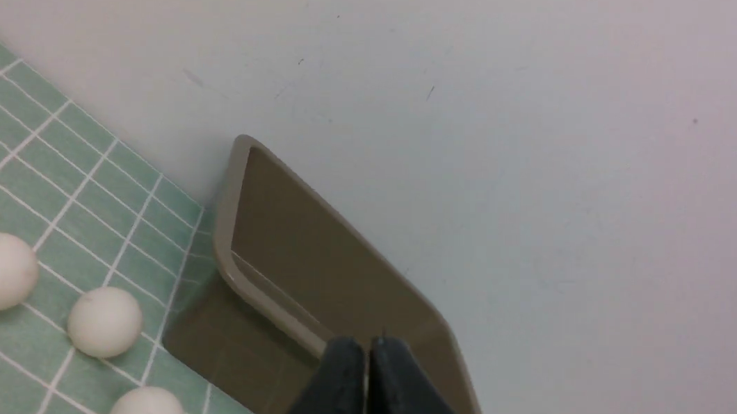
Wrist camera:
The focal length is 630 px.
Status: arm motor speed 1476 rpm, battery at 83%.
Camera-to-spot at pixel [695, 131] range? Answer in m. 0.590
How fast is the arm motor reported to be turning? The arm motor is reported to be turning at 1476 rpm.
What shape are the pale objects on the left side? Round, like balls or eggs
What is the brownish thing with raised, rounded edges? It looks like an open box or tray lying at an angle.
Which is the closer of the two, the box seen at [224, 233] or the spot at pixel [398, 383]? spot at pixel [398, 383]
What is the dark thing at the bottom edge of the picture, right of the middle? The tips of the gripper
